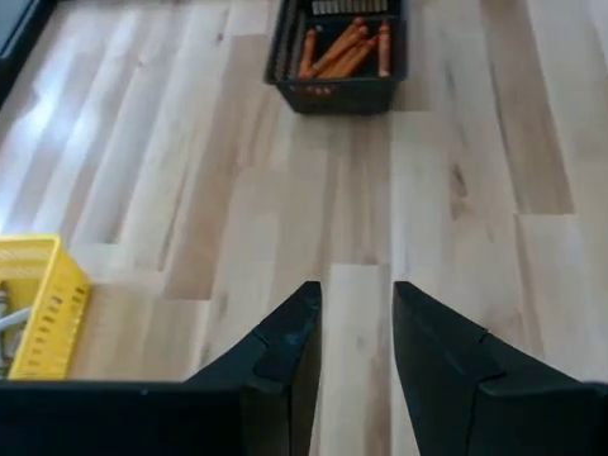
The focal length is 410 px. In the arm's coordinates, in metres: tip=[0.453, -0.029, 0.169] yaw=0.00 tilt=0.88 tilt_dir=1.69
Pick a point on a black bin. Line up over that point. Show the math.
Black bin: at (359, 94)
Going straight down, the gripper lands at: (381, 398)
Offset right in the image ~ 0.000 m
Offset up in the image ~ 0.225 m
Image right, in the arm's axes = (cos(yaw), sin(yaw)) = (cos(0.00), sin(0.00)) = (1.000, 0.000)
Image up, in the arm's axes = (-sin(yaw), cos(yaw)) = (0.000, 1.000)
Move = offset right * image right + offset up * image up = 0.000 * (1.000, 0.000) + 0.225 * (0.000, 1.000) = (0.000, 0.225) m
Target = tip + move = (0.453, -0.029) + (0.000, 0.225) = (0.453, 0.196) m
Length of the move = sqrt(0.000**2 + 0.225**2) = 0.225 m
Already lined up (within 0.02 m)? 0.225 >= 0.02, so no
